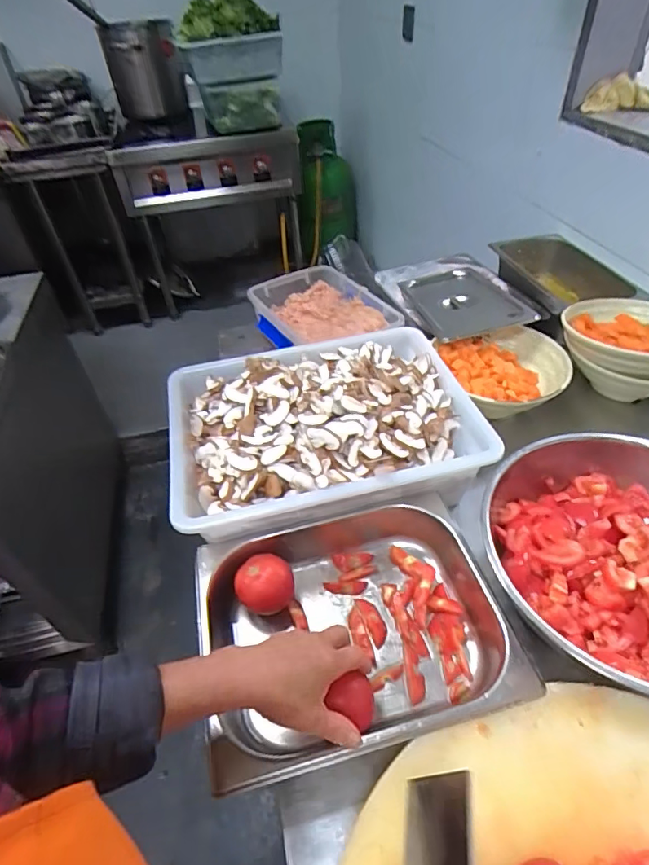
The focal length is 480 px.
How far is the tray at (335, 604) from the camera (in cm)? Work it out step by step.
Edge pixels: (209, 759), (543, 682)
True span ≈ 39.7 cm
Span in pixels = √((543 − 209)² + (759 − 682)²) = 343 px
Distance = focal length × true span ÷ span in pixels = 480 × 39.7 ÷ 343 = 55.6 cm
